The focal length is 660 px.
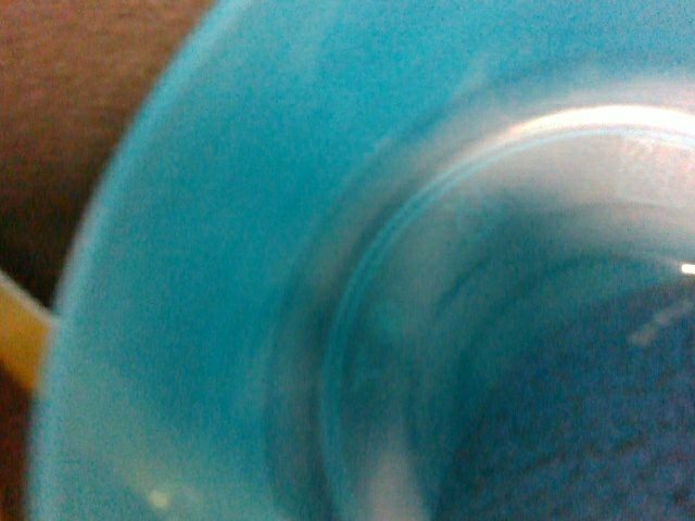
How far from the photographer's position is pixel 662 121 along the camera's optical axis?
9.1 cm

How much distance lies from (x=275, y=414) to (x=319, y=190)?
3.1cm

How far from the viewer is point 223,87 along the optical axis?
0.050 m

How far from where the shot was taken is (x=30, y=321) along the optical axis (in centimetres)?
9.0

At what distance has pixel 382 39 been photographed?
65 millimetres

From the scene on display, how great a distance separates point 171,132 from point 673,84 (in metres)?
0.072

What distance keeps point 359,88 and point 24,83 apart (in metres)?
0.054

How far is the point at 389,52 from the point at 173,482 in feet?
0.156

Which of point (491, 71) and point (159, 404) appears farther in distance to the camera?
point (491, 71)

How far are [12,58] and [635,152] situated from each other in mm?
88

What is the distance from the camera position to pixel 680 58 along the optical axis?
0.087 m

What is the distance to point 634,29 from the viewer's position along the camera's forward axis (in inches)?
3.33

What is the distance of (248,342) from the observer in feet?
0.262

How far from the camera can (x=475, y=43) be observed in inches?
3.04

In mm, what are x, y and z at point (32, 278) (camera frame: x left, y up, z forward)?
(45, -2, 95)

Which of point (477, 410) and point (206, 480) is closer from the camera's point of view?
point (206, 480)

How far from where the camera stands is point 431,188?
3.61 inches

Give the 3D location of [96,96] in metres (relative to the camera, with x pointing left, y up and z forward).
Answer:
(0.036, 0.023, 0.094)

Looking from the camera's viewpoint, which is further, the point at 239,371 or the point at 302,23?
the point at 239,371

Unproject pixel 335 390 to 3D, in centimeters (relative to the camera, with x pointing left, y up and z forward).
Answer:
(0.2, -1.8, 9.3)

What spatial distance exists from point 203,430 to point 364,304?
0.101 ft
